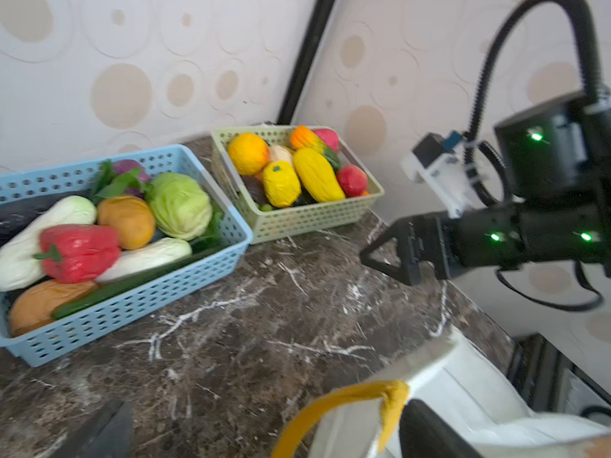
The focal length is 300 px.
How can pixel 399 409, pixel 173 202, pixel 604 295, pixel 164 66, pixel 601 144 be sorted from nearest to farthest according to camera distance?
pixel 399 409
pixel 601 144
pixel 173 202
pixel 164 66
pixel 604 295

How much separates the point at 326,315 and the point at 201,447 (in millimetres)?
249

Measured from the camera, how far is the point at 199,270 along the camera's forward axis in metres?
0.38

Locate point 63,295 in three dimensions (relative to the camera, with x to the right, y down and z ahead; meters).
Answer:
(-0.255, 0.065, 0.280)

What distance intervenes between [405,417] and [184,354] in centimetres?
33.8

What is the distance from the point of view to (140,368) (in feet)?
1.08

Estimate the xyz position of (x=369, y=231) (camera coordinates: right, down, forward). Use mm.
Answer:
(129, 8, 664)

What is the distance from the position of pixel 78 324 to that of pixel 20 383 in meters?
0.09

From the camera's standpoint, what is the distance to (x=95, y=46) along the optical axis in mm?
407

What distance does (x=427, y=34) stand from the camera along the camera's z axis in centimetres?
61.9

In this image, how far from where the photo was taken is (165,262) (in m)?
0.38

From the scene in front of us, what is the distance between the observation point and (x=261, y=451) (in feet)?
1.08

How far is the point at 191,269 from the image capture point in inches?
14.23

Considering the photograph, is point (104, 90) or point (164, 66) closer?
point (104, 90)

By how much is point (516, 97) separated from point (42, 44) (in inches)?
28.63

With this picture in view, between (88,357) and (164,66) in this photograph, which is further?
(164,66)

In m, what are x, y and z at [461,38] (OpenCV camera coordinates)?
(0.268, -0.312, 0.592)

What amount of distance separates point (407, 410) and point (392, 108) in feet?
2.25

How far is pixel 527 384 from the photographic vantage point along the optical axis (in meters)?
0.57

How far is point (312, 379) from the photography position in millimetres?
410

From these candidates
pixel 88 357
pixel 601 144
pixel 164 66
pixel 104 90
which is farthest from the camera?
pixel 164 66

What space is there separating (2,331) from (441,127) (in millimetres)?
735
